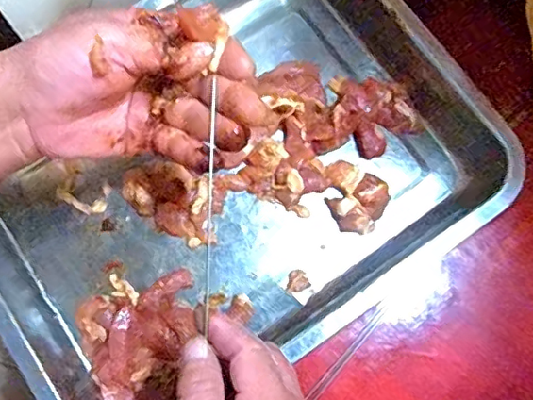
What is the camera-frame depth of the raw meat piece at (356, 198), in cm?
37.6
